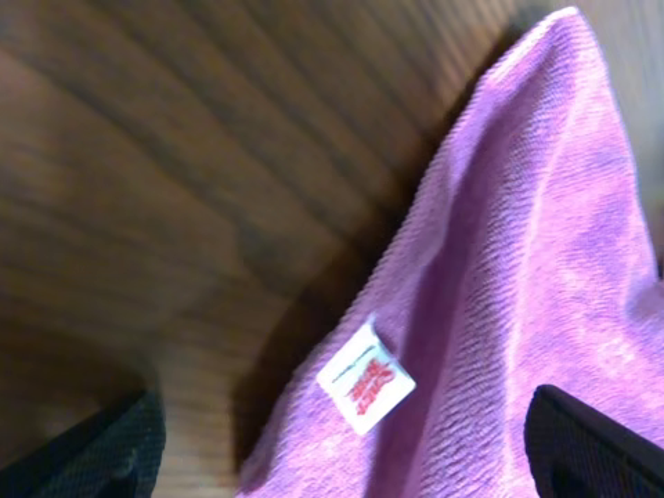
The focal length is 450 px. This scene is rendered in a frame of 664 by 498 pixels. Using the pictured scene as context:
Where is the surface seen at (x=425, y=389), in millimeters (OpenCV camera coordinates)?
(29, 44, 141)

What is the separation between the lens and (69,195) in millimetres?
79

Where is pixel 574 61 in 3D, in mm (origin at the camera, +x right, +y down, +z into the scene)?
(85, -66, 156)

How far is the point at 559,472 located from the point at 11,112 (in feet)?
0.34

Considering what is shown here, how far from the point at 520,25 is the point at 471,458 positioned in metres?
0.15

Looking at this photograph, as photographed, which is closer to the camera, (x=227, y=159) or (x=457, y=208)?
(x=227, y=159)

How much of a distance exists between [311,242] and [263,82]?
4.2 centimetres

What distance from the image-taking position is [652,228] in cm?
36.1

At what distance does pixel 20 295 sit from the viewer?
7.7 cm

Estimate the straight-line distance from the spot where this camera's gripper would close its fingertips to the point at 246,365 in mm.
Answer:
29

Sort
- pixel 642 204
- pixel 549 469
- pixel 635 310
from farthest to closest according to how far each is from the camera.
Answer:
pixel 642 204 > pixel 635 310 > pixel 549 469

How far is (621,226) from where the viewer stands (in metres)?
0.21

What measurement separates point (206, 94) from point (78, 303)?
4.8 cm

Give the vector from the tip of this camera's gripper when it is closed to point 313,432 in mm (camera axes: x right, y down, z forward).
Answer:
(-5, 17, 30)

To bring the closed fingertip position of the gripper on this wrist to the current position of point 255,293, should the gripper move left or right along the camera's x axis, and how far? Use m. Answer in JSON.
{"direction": "left", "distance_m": 0.019}

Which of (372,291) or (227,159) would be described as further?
(372,291)

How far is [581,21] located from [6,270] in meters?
0.19

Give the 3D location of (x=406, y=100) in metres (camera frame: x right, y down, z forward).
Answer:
(0.022, -0.044, 0.132)

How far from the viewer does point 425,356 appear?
143mm

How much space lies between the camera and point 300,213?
115mm

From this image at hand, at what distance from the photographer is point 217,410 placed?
11.1cm

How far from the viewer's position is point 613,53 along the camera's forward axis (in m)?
0.23

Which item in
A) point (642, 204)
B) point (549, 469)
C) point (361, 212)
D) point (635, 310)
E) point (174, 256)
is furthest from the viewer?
point (642, 204)

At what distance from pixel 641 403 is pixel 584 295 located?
0.07m

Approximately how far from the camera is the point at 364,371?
13.1 cm

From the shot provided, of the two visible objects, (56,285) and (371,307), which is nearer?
(56,285)

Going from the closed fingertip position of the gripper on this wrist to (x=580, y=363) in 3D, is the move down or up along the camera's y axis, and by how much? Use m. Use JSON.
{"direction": "down", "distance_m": 0.022}
